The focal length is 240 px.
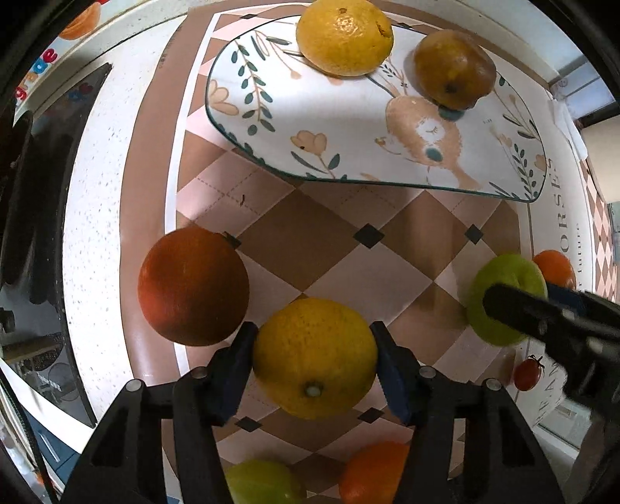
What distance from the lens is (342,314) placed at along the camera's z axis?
0.097m

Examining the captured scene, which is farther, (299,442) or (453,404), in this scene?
(299,442)

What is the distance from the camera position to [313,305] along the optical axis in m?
0.100

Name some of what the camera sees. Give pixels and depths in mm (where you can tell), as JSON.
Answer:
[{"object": "yellow citrus", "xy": [344, 37]}, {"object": "yellow lemon", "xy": [315, 356], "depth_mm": 81}, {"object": "plate", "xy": [337, 128], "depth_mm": 129}]

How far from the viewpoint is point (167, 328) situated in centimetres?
8.3

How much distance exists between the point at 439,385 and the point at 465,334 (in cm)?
10.1

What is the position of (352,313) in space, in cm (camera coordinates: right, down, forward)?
(1.8, 2.2, 10.0)

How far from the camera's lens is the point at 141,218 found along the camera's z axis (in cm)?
12.8

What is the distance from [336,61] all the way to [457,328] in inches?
7.54

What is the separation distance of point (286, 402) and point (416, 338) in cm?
9.6

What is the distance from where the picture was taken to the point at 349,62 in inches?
4.04

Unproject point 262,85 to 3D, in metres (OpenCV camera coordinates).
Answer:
(-0.033, -0.119, 0.124)

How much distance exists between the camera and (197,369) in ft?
0.253

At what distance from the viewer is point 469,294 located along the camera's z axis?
0.463 ft

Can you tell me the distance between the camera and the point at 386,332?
104mm

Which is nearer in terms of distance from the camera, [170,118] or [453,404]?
[453,404]

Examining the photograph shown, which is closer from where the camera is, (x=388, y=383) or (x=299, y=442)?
(x=388, y=383)

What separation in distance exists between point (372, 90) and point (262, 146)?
94mm
